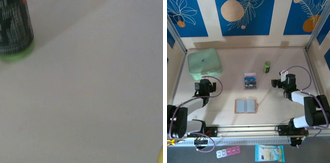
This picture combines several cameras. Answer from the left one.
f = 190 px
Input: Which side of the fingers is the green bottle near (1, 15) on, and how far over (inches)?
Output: left: 1.9 inches
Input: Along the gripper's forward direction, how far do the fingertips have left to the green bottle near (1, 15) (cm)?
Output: 9.0 centimeters
